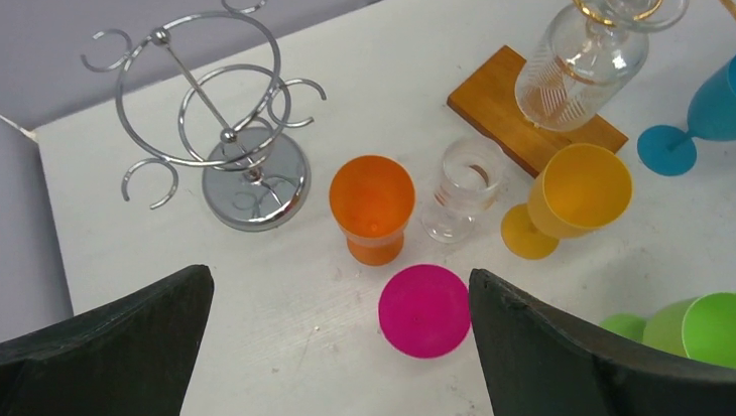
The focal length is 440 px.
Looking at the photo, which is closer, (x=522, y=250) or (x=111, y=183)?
(x=522, y=250)

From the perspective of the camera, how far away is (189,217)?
0.588m

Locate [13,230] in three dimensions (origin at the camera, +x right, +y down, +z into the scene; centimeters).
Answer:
(-44.8, 2.8, 52.9)

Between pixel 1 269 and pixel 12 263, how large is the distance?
0.021 meters

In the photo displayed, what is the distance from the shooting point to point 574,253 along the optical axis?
0.558 m

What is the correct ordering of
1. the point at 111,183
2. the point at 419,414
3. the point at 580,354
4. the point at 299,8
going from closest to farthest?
the point at 580,354
the point at 419,414
the point at 111,183
the point at 299,8

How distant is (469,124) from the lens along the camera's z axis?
618 millimetres

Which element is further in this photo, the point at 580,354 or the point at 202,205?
the point at 202,205

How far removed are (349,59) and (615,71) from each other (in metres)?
0.430

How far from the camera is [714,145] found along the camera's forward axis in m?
0.596

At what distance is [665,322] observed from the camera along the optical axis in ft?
1.291

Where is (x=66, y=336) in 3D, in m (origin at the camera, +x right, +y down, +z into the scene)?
(-0.058, 0.025, 0.081)

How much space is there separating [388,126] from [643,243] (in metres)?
0.364

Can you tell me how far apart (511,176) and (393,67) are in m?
0.233

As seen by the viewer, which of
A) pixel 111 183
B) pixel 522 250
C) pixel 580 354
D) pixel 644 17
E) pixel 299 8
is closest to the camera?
pixel 580 354

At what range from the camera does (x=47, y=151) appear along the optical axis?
0.626 meters

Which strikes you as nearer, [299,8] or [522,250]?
[522,250]

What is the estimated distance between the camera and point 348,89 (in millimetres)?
643

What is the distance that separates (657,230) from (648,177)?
0.235ft

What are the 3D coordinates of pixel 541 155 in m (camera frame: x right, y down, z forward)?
(0.226, -0.068, 0.579)

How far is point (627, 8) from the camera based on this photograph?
0.266m

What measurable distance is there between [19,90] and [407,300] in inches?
23.25

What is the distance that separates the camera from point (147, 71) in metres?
0.637
